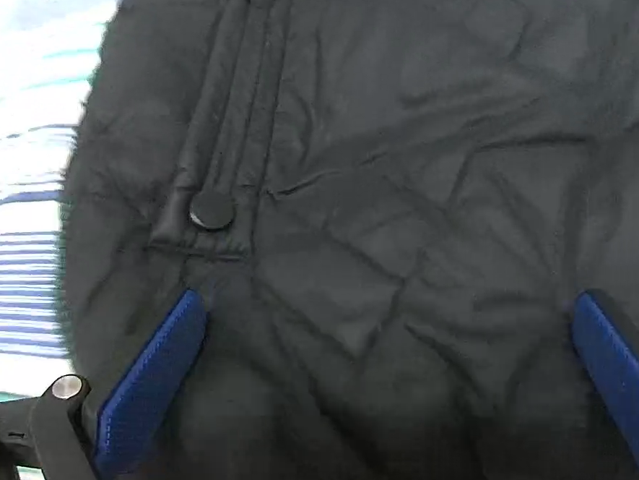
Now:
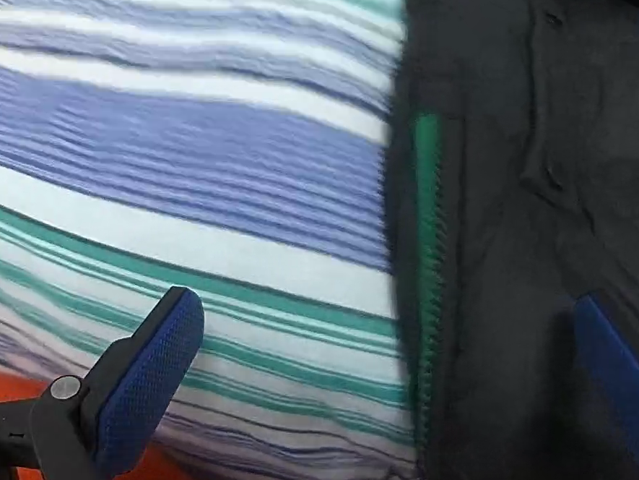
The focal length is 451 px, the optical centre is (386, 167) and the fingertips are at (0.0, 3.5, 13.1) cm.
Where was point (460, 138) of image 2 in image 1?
[76, 214]
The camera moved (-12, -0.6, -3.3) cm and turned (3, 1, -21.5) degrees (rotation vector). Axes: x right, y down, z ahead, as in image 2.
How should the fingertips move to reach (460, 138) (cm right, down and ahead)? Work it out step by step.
Same point in image 1: (76, 214)
Lens distortion: too large to triangulate
Estimated depth ≈ 14.8 cm
Right of the camera = (x − centre x) × depth / focal length = (460 − 386) × 14.8 / 451 = 2.4 cm
Down from the camera = (y − centre y) × depth / focal length = (138 − 167) × 14.8 / 451 = -1.0 cm
From the fingertips = (right, down, depth) − fingertips = (2.4, -1.0, 14.8) − (0.0, 3.5, 13.1) = (2.4, -4.5, 1.7) cm
If I closed now, would that point be between the fingertips? no
